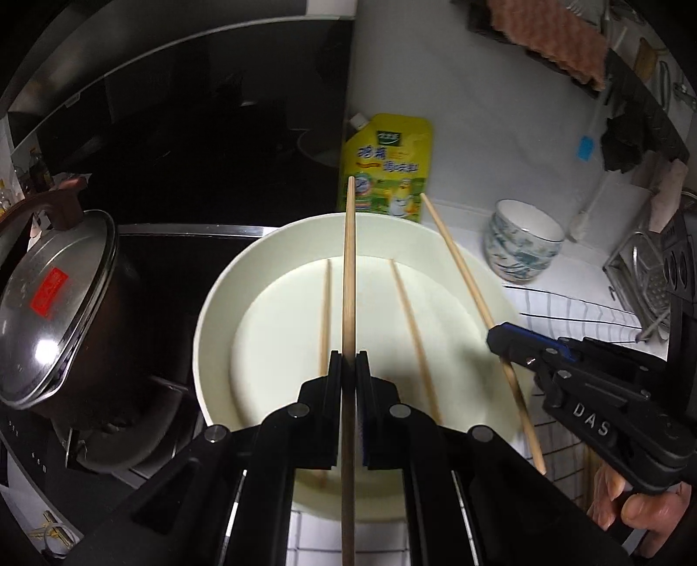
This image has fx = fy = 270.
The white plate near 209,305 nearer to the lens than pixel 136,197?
Yes

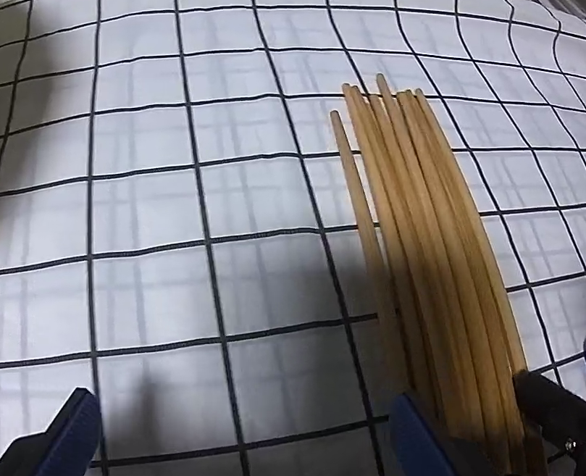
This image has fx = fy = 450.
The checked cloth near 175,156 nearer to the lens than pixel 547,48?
Yes

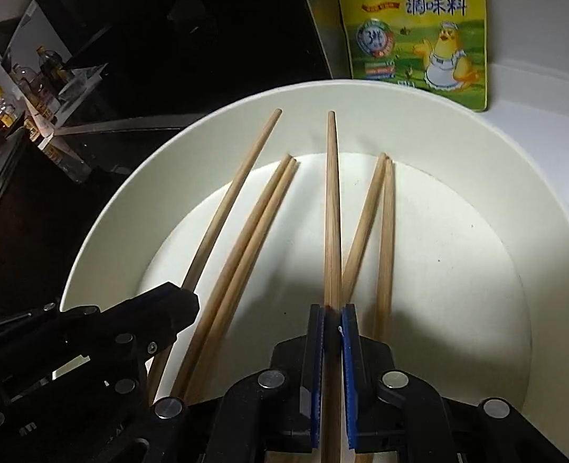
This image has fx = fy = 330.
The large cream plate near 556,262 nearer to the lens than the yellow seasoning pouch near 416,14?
Yes

